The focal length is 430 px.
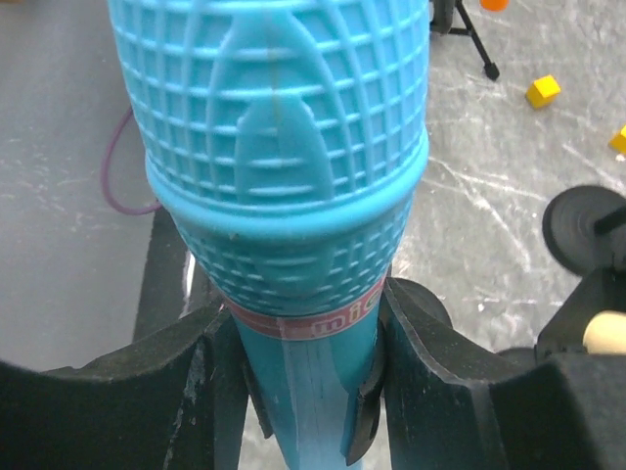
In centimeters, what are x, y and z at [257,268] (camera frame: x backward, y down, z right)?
(-7.1, 0.6, -0.9)

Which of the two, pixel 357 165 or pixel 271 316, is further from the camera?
pixel 271 316

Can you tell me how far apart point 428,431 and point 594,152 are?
1.823 ft

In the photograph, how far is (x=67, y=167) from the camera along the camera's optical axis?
1.752 ft

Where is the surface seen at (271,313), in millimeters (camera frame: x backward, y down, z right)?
(-85, 16, -8)

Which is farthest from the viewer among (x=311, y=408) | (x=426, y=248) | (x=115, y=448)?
(x=426, y=248)

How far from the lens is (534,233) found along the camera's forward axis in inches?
18.60

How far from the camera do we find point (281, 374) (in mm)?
104

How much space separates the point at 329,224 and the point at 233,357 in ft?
0.192

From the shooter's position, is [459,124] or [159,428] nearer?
[159,428]

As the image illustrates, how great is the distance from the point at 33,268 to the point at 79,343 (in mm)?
107

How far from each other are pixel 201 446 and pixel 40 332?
1.588 ft

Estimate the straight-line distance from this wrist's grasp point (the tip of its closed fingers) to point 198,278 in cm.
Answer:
35.8

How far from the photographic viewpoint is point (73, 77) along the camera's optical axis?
572 mm

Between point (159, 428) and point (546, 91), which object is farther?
point (546, 91)

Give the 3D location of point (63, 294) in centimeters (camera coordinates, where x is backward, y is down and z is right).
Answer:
(-48.7, 6.6, -27.9)

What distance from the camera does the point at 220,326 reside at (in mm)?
99

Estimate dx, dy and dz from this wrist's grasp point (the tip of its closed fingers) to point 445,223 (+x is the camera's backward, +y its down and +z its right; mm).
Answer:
(-334, -31, 152)

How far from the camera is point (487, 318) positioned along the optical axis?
449 mm

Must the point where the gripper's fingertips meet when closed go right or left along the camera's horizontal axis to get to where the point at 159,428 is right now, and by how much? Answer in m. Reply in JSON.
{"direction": "left", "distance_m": 0.025}

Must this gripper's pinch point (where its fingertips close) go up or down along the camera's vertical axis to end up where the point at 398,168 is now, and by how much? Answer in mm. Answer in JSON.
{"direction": "up", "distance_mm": 28}

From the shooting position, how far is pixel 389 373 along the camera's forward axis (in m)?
0.110

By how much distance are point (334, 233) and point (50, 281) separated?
52.4 cm

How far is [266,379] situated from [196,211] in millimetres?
59

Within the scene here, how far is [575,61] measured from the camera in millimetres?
533

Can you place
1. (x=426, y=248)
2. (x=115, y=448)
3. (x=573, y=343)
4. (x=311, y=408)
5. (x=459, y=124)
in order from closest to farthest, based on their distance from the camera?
1. (x=115, y=448)
2. (x=311, y=408)
3. (x=573, y=343)
4. (x=426, y=248)
5. (x=459, y=124)

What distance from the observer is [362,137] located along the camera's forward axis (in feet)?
0.197
